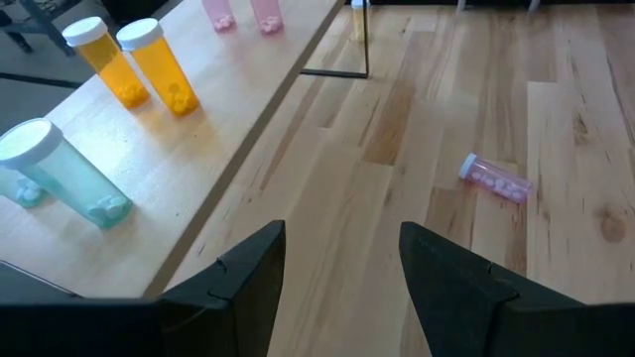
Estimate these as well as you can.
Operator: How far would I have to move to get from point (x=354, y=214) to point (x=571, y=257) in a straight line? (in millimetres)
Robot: 190
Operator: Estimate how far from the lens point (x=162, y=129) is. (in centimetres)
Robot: 23
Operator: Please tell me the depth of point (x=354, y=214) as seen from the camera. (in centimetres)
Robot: 33
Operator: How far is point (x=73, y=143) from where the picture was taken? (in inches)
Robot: 9
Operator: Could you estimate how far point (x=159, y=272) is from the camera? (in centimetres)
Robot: 16
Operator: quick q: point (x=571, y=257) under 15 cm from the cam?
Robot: No.
